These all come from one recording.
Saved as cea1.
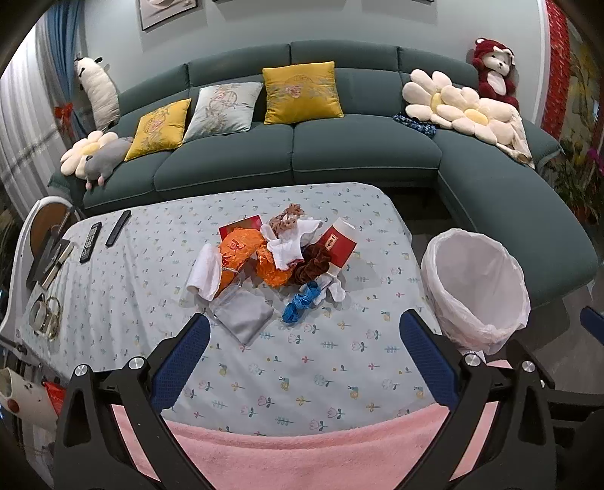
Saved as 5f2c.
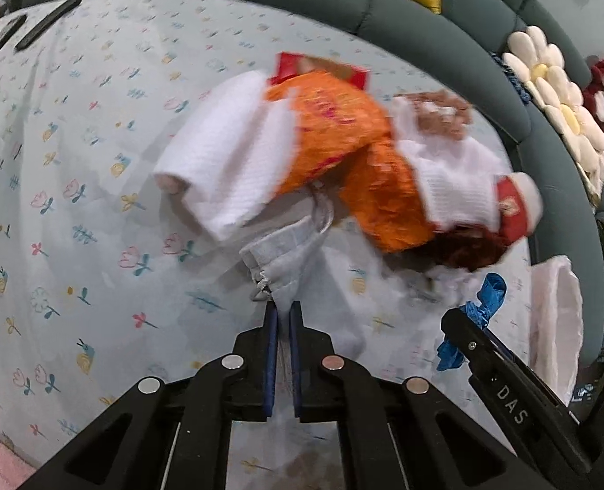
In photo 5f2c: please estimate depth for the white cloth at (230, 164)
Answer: 14.2 centimeters.
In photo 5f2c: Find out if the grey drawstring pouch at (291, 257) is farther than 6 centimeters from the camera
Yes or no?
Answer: Yes.
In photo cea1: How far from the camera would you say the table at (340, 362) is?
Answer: 30.3 centimeters.
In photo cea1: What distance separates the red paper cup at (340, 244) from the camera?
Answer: 37.7 centimeters.
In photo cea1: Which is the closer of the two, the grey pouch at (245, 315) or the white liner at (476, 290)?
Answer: The grey pouch.
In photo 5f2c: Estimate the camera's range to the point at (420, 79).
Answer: 32.4 centimeters.
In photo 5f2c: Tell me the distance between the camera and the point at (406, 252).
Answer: 21.4 centimeters.
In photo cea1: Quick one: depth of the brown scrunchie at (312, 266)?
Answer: 35.5 centimeters.
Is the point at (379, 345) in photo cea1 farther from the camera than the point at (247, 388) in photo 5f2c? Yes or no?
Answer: Yes.
